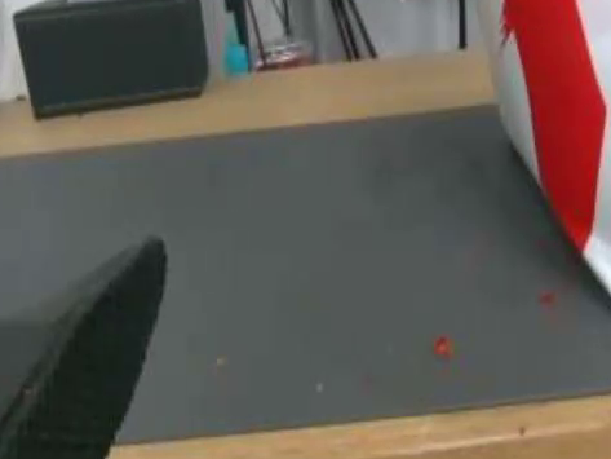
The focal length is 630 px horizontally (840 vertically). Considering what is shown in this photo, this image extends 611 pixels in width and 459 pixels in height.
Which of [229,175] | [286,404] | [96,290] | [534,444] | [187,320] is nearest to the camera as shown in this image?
[96,290]

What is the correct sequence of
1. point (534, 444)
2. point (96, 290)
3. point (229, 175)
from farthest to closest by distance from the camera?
point (229, 175)
point (534, 444)
point (96, 290)

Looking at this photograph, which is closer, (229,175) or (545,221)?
(545,221)

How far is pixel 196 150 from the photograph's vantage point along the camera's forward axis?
604 mm

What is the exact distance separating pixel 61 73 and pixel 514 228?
58.8 cm

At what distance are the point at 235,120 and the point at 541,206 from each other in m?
0.36

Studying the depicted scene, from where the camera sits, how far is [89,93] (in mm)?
786

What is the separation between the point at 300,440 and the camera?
26.1 centimetres

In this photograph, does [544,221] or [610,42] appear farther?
[544,221]

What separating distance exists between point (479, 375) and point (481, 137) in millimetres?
302

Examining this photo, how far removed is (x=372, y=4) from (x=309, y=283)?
8.638ft

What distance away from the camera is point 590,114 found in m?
0.29

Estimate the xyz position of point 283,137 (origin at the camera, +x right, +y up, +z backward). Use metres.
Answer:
(-0.018, 0.066, -0.613)

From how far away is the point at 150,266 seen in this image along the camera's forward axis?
117mm

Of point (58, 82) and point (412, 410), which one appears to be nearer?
point (412, 410)

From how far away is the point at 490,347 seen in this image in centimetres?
29.1

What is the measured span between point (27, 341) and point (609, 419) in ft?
0.73

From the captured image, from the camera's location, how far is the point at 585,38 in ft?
0.92

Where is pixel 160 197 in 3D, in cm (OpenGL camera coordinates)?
(-11.3, 1.9, -51.5)

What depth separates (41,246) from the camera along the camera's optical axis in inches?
18.02

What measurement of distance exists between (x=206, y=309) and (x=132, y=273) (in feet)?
0.83

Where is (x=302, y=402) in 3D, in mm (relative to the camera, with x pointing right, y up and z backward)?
(0, -59, -281)

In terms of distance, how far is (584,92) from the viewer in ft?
0.94
